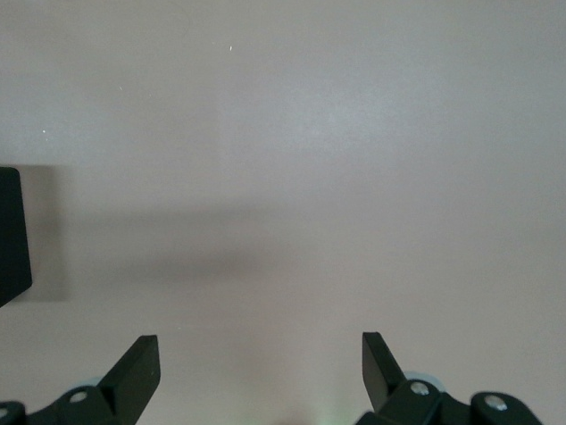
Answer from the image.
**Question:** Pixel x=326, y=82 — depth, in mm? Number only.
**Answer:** 580

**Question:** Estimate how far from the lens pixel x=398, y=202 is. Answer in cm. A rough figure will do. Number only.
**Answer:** 61

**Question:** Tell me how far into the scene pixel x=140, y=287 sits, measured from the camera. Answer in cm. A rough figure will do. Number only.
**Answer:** 64

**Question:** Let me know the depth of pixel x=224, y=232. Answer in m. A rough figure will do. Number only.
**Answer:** 0.62

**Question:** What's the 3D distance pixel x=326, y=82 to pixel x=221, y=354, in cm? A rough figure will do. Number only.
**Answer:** 53

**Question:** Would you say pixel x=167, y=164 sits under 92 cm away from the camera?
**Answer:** yes

